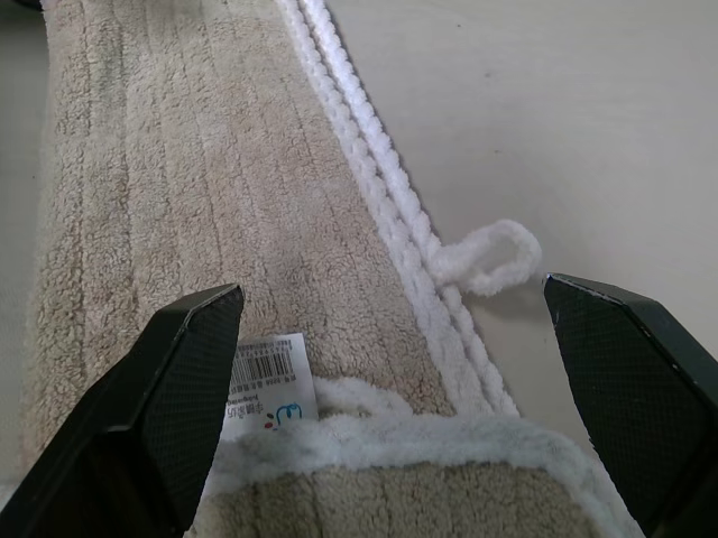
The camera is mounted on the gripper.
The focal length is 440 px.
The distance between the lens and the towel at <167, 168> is 151 mm.
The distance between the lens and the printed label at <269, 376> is 108 mm.
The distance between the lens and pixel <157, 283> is 127 mm.
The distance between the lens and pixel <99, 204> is 143 mm.
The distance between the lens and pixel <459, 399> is 111 mm.
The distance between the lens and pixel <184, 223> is 139 mm.
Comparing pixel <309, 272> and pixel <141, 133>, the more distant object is pixel <141, 133>.
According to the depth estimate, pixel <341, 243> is 138 mm from the camera.
